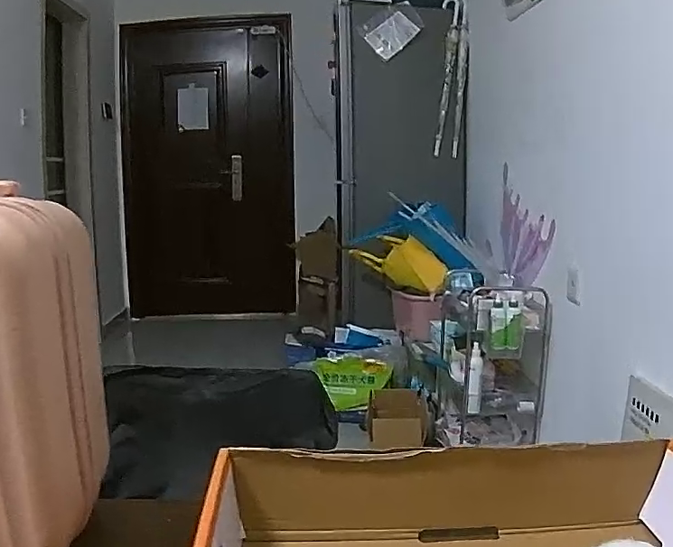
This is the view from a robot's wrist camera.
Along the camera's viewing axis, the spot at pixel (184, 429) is 117 centimeters out.
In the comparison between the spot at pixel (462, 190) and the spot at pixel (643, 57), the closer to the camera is the spot at pixel (643, 57).
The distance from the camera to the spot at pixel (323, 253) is 448 centimeters.
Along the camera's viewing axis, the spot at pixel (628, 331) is 148 centimeters out.
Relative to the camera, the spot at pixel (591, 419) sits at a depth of 165 centimeters.
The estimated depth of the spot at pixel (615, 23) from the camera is 147 centimeters.
